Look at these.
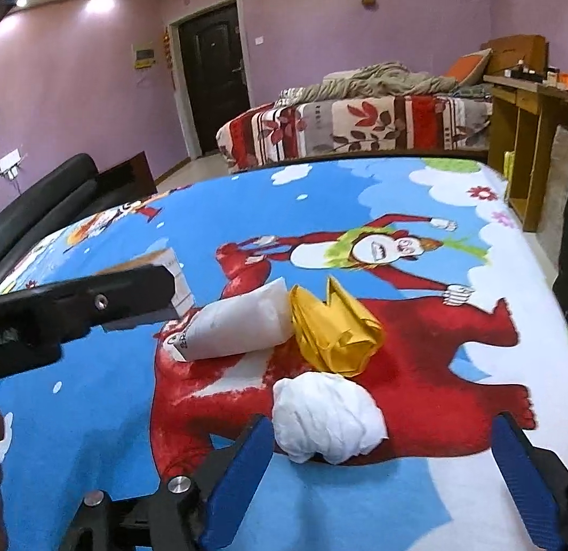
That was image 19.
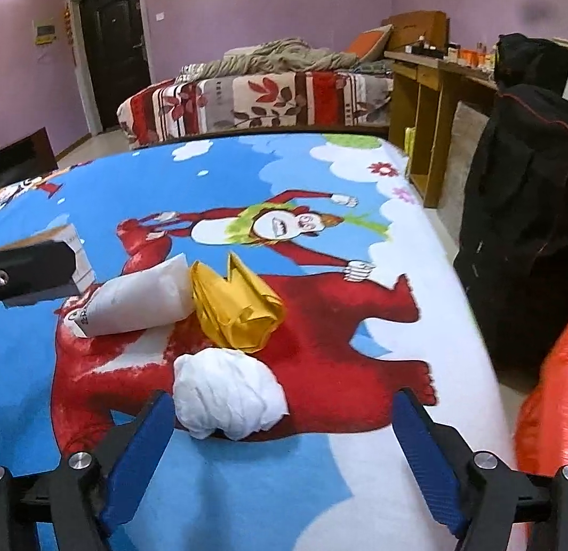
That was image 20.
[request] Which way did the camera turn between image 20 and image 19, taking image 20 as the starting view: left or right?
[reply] Left.
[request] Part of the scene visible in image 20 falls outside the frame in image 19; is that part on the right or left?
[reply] Right.
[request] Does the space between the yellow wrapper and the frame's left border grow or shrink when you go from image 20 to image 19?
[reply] Grow.
